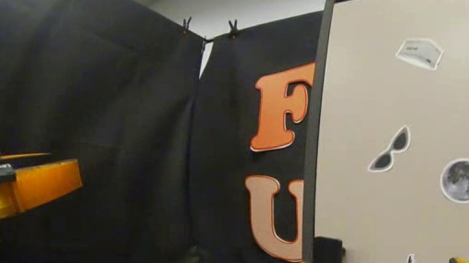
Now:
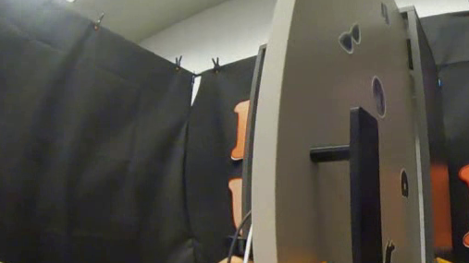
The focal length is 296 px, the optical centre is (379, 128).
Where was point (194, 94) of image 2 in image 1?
[204, 65]
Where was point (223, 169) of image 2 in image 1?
[239, 162]
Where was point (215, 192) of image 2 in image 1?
[227, 190]
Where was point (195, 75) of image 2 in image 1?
[206, 40]
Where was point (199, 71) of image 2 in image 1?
[211, 36]
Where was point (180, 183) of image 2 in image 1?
[182, 177]
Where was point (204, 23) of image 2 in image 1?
out of view
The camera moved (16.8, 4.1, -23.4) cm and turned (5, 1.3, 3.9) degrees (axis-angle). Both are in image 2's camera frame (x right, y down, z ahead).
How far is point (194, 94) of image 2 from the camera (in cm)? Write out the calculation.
Match in image 1: (204, 65)
Lens distortion: too large to triangulate
Depth by eye ≈ 122.7 cm
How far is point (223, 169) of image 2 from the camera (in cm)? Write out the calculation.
Match in image 1: (239, 162)
Lens distortion: too large to triangulate
Depth by eye ≈ 102.3 cm
